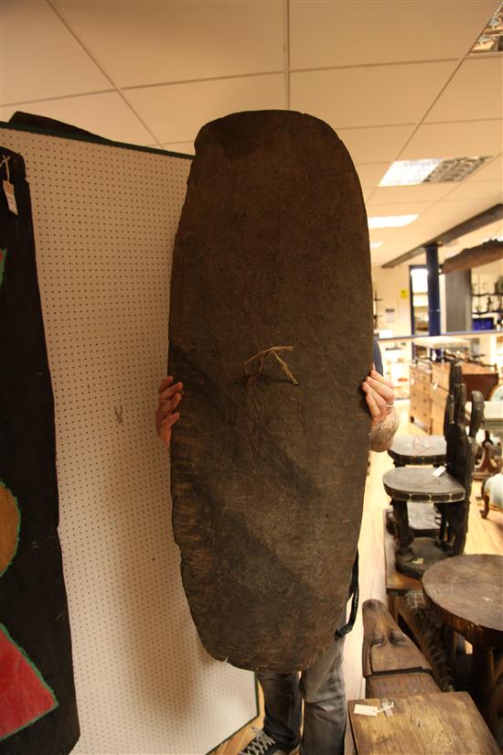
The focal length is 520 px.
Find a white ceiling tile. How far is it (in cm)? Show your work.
Pixel: (369, 92)
Edge pixels: (292, 100), (445, 81)
Span in pixels = √((445 − 292)² + (100 − 81)²) = 154 px
Actual span ≈ 61.6 cm
Depth = focal length × actual span / span in pixels = 520 × 61.6 / 154 = 208.0 cm
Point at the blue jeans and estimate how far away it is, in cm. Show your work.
Pixel: (315, 705)
Edge pixels: (292, 749), (337, 635)
Span in pixels = √((337 − 292)² + (749 − 635)²) = 123 px
Actual span ≈ 27.2 cm
Depth = focal length × actual span / span in pixels = 520 × 27.2 / 123 = 115.0 cm
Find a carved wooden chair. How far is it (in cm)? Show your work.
Pixel: (438, 490)
Edge pixels: (409, 575), (473, 392)
Span in pixels = √((473 − 409)² + (575 − 392)²) = 194 px
Actual span ≈ 72.6 cm
Depth = focal length × actual span / span in pixels = 520 × 72.6 / 194 = 194.6 cm
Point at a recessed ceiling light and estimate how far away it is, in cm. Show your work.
Pixel: (431, 170)
Edge pixels: (381, 178), (490, 158)
Span in pixels = √((490 − 381)² + (178 − 158)²) = 111 px
Actual span ≈ 69.4 cm
Depth = focal length × actual span / span in pixels = 520 × 69.4 / 111 = 325.1 cm
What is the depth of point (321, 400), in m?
0.979
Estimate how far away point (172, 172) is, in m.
1.196
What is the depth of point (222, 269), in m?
0.982
